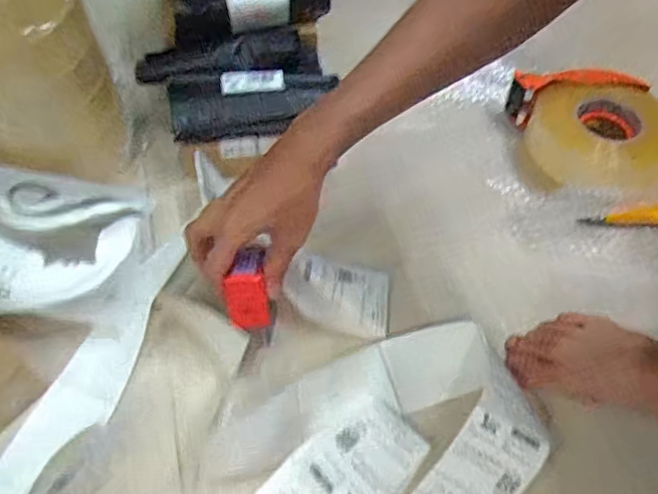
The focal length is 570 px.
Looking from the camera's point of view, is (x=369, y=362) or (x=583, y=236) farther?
(x=583, y=236)

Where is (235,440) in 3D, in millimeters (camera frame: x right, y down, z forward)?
(-87, 180, 531)

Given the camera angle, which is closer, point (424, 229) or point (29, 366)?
point (29, 366)

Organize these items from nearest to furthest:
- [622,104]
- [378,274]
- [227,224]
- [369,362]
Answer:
1. [227,224]
2. [369,362]
3. [378,274]
4. [622,104]

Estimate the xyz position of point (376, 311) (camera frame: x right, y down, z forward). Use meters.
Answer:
(0.052, 0.071, 0.625)

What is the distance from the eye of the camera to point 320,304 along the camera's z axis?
614mm

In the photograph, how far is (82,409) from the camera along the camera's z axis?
0.56m

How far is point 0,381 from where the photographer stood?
0.57 meters

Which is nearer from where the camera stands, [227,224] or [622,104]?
[227,224]

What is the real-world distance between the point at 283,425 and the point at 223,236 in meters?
0.19

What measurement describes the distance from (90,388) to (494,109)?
64.1 centimetres

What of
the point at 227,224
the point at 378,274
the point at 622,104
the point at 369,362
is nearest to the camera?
the point at 227,224

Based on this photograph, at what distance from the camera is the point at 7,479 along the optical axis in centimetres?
52.9

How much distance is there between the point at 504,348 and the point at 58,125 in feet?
1.75

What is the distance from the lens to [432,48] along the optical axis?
43.3cm

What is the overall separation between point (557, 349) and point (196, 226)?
15.04 inches

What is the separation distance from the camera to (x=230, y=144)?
69.4 cm

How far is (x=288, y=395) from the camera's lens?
1.788ft

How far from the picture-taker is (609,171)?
0.69 metres

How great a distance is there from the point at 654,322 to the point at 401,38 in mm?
435

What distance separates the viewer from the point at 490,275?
67.0 cm

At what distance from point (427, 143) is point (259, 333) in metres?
0.43

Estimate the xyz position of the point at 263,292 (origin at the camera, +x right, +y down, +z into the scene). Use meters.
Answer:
(-0.060, 0.042, 0.522)
